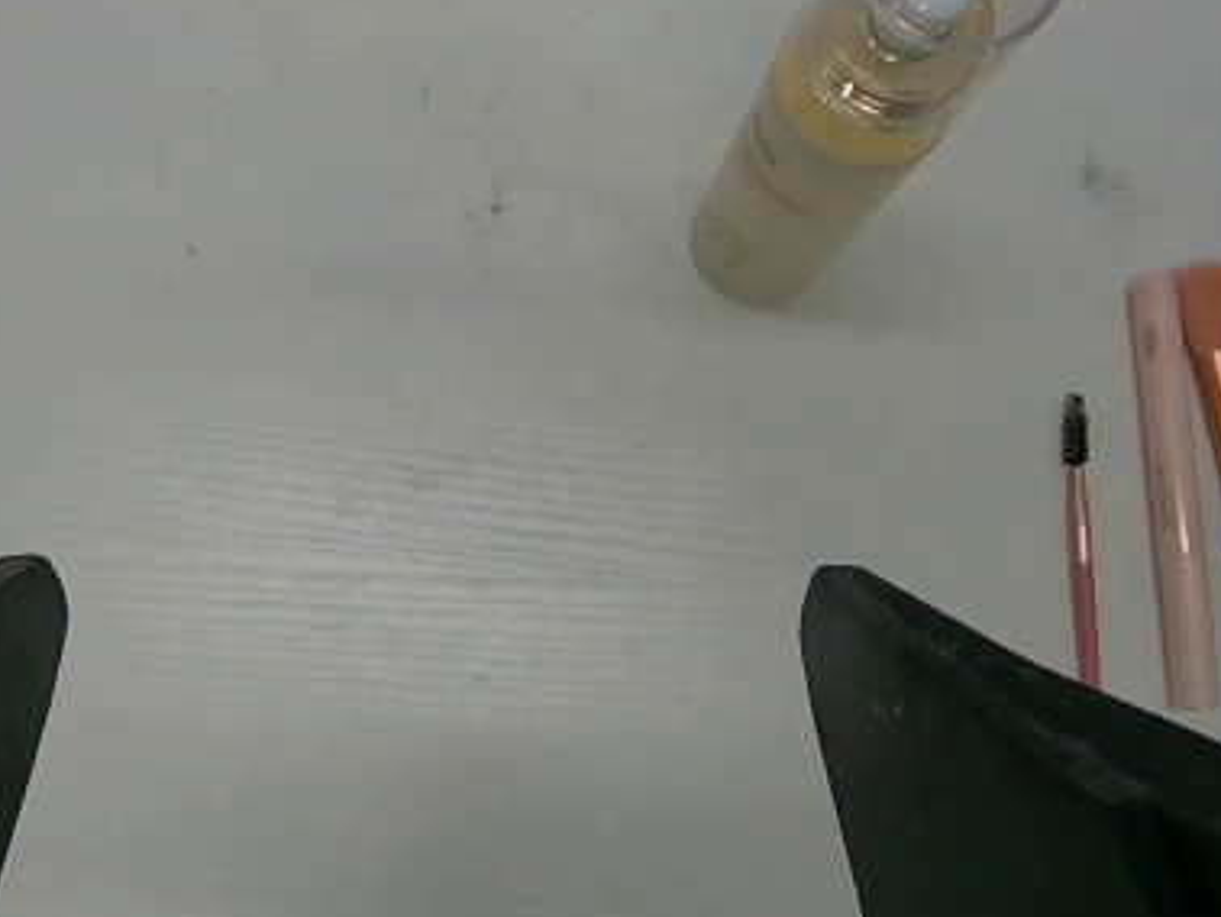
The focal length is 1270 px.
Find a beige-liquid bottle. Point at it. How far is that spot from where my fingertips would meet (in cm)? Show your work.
Where the fingertips would meet: pixel (431, 587), depth ≈ 14.9 cm
Beige-liquid bottle: pixel (896, 43), depth ≈ 24.5 cm
Ahead = object depth - fingertip depth = 24.5 - 14.9 = 9.6 cm
Right of the fingertips ≈ 8.7 cm
Down from the fingertips ≈ -9.5 cm
Distance = √(ahead² + right² + down²) = √(9.6² + 8.7² + (-9.5)²) = 16.1 cm
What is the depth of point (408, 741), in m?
0.362
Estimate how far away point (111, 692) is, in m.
0.364
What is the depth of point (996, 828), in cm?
9.5
